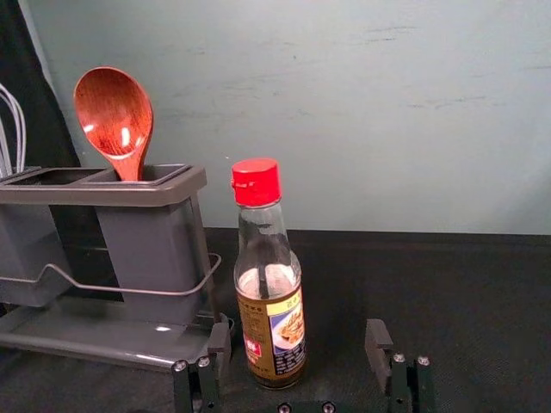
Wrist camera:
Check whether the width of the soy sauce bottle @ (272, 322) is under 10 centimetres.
Yes.
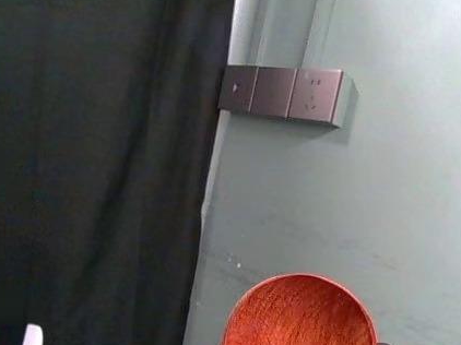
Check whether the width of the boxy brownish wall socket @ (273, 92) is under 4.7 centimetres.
No.
